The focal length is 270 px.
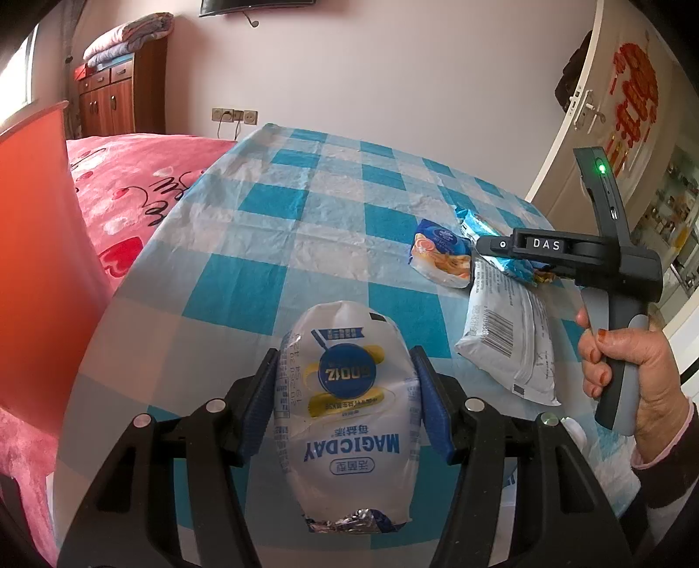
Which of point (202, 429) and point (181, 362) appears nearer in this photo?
point (202, 429)

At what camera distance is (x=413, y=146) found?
1.280m

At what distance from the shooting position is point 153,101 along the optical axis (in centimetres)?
113.1

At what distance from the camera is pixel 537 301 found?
0.198m

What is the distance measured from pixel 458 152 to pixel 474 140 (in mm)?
116

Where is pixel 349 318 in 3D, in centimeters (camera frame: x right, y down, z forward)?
(0.2, 1.3, 10.9)

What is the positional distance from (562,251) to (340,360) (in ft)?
0.514

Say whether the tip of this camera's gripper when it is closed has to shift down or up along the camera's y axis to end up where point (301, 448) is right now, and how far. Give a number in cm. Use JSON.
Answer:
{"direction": "down", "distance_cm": 2.2}

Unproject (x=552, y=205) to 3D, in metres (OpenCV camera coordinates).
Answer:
(0.947, -0.367, 0.916)

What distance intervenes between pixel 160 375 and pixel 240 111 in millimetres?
1697

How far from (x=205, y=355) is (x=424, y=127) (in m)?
1.460

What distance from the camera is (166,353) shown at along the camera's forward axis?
117 millimetres

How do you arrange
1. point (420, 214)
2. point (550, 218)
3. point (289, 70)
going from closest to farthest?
point (420, 214), point (550, 218), point (289, 70)

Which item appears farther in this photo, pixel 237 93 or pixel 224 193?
pixel 237 93

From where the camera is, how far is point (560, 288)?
0.872 ft

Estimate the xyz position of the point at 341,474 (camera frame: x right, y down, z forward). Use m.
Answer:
(-0.001, 0.062, 0.072)

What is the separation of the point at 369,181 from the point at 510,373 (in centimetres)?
25.3

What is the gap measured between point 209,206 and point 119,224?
29.6 cm

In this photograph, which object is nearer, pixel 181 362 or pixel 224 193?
pixel 181 362

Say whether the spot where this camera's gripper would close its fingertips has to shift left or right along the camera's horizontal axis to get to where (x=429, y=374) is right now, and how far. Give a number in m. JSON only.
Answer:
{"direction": "right", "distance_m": 0.032}

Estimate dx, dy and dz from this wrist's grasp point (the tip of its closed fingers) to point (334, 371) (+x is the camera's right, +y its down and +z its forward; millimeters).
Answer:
(-4, -2, -33)

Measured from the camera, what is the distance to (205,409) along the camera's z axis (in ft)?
0.236

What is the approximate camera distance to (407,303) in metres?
0.184

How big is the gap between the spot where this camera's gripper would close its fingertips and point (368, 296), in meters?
0.059

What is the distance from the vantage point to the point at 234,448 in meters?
0.061

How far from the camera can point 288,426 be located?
0.287 ft

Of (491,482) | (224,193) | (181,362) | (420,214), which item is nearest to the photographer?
(491,482)
